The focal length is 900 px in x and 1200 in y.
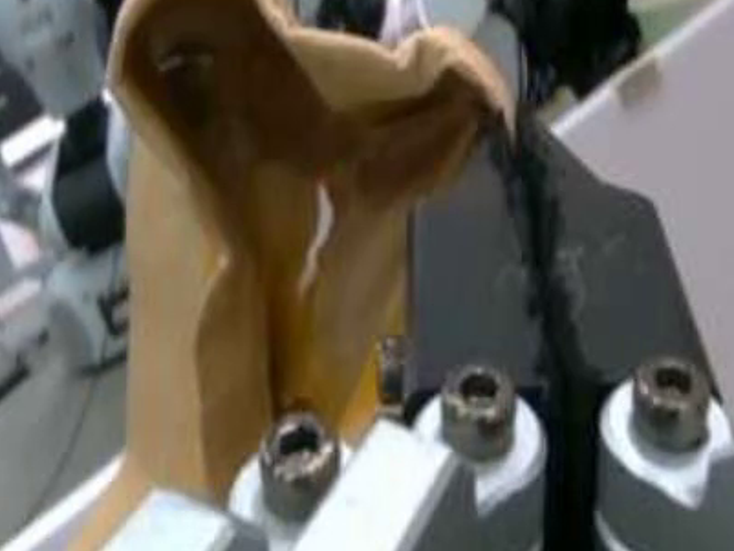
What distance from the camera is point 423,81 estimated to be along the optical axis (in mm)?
157

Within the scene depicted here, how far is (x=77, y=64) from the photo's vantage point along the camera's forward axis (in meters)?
2.40

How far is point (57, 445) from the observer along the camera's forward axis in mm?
2169

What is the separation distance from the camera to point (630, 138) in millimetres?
795

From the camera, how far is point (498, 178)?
126 mm

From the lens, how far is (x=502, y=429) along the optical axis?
9.0 cm
